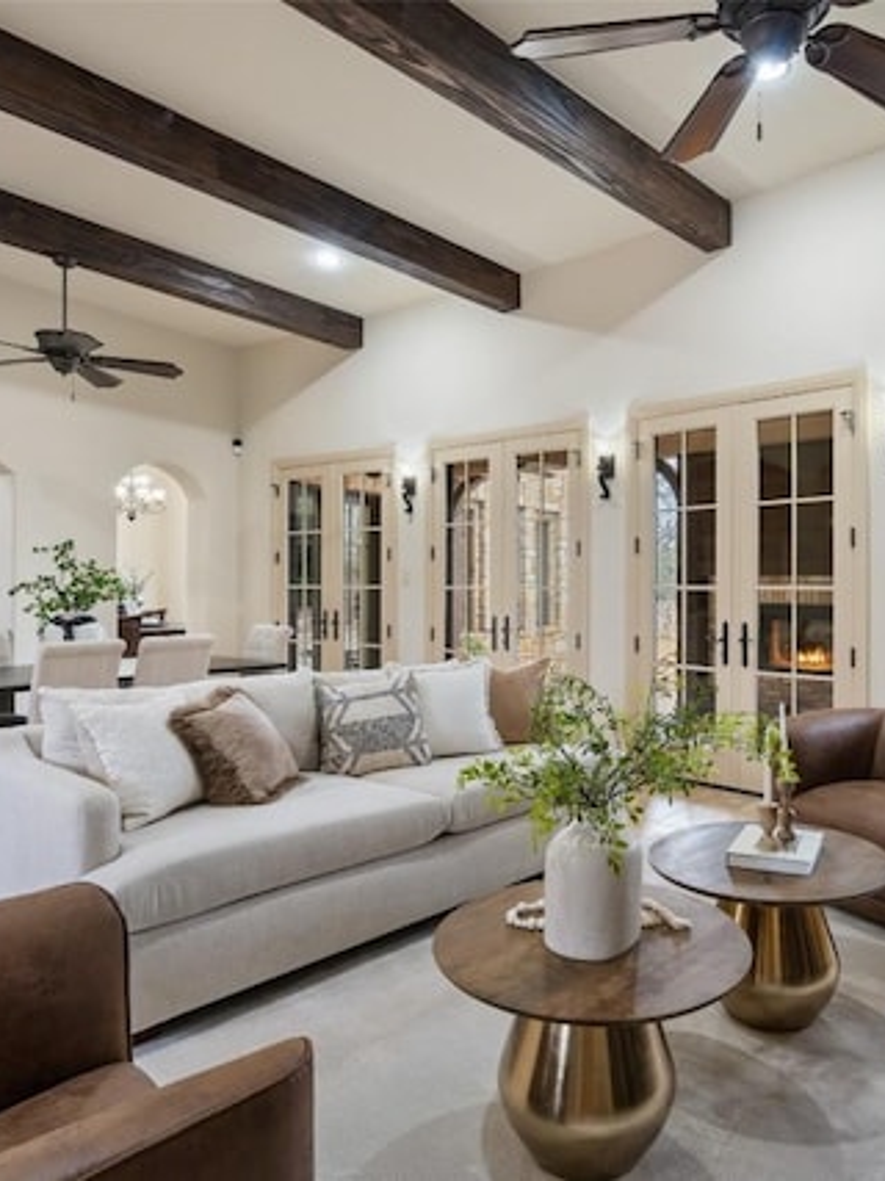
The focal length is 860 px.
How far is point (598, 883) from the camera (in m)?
1.90
